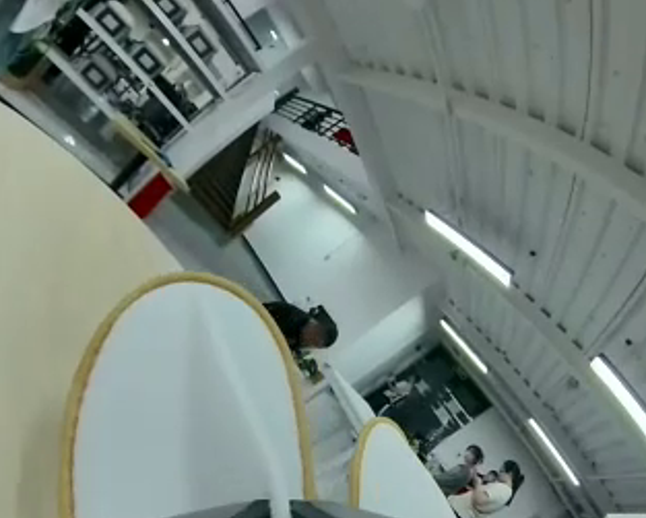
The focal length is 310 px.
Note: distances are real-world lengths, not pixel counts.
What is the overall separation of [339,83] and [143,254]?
12.648 feet

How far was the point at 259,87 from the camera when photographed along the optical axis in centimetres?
332.8

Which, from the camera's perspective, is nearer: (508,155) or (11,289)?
(11,289)

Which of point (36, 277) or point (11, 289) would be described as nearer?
point (11, 289)

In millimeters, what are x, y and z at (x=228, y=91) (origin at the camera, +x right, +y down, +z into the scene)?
(-957, -1846, 3275)

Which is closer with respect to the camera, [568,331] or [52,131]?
[52,131]

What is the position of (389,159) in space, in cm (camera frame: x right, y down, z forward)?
(95.3, -144.8, 466.5)

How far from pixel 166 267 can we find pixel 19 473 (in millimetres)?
621

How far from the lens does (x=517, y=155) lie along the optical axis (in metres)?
2.511

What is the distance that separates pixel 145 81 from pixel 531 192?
11.209 ft

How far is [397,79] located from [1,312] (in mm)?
3585

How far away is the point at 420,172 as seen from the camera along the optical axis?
4.133 meters

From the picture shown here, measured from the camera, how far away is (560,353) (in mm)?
2943

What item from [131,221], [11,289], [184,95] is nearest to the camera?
[11,289]

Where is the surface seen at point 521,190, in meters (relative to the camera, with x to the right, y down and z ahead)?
(1.766, -0.683, 2.715)

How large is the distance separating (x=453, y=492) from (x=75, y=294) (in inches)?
155.29

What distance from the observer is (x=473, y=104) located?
242.1cm

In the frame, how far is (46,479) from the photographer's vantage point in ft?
0.465

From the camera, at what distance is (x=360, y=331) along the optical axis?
5045mm

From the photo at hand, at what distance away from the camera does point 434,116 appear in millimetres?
3165

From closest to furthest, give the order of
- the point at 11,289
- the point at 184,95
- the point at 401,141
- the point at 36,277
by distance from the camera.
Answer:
the point at 11,289, the point at 36,277, the point at 184,95, the point at 401,141

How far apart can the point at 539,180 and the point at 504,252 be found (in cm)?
124.5

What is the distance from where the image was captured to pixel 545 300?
3.141 meters
